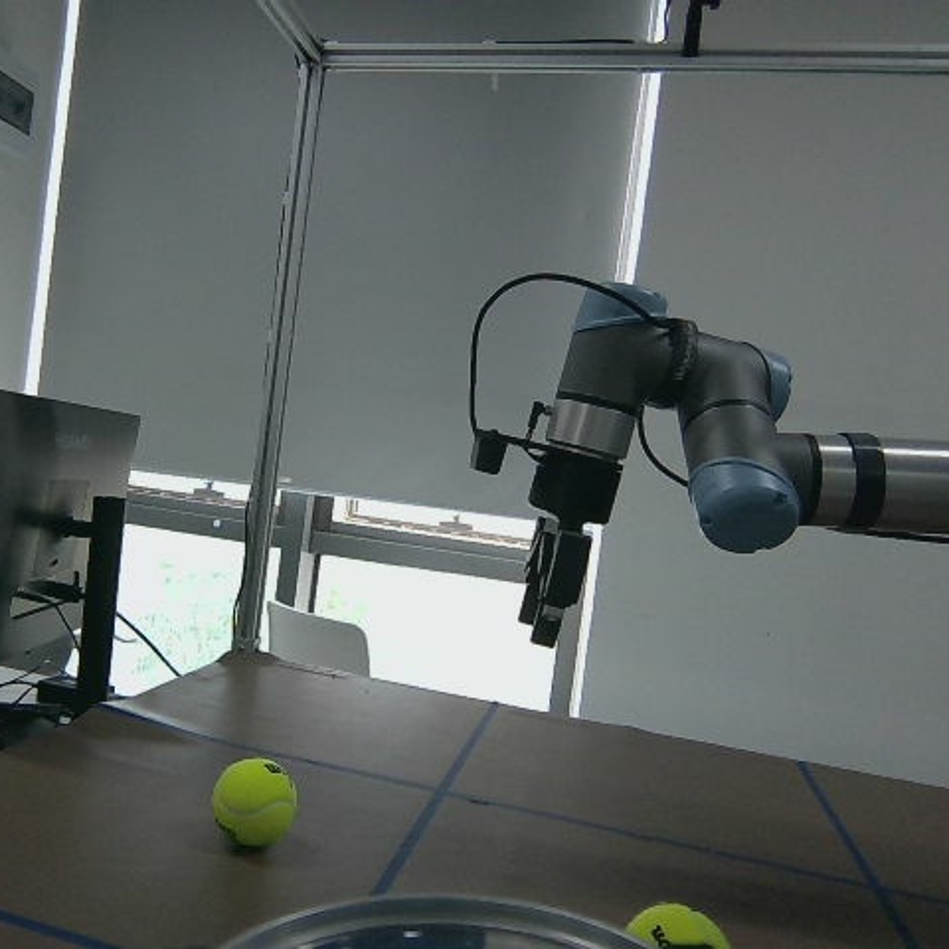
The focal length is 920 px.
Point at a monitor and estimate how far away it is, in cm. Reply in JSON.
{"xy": [8, 574], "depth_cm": 106.2}
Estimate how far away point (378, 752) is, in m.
1.01
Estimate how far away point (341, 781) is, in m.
0.90
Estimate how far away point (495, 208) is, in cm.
260.5
